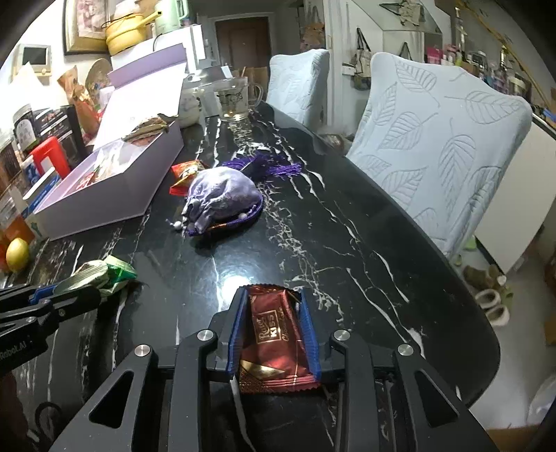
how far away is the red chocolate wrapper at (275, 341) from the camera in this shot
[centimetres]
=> 9.9 cm
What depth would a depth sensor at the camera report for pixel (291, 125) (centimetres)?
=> 39.3 cm
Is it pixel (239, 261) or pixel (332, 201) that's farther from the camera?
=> pixel (332, 201)
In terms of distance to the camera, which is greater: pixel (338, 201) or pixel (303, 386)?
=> pixel (338, 201)
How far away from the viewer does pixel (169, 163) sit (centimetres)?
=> 29.5 cm
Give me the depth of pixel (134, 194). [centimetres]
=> 19.6 cm
